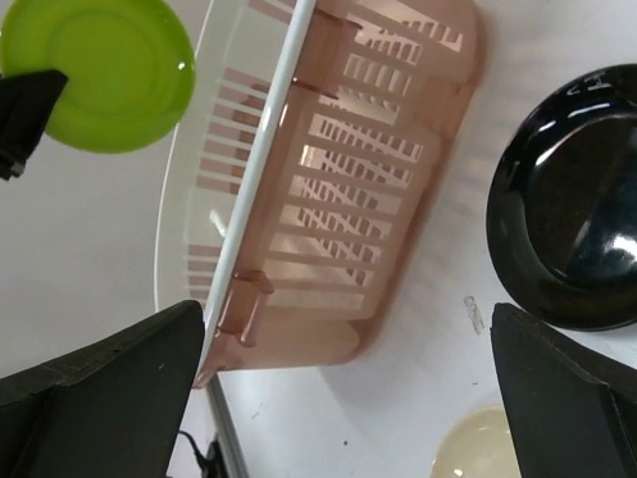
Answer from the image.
| the spot at x=249, y=408 distance from viewpoint | 71.2 centimetres |
| the spot at x=244, y=87 distance from viewpoint | 60.7 centimetres |
| nearer item, the spot at x=464, y=5 vs the spot at x=59, y=259 | the spot at x=464, y=5 |
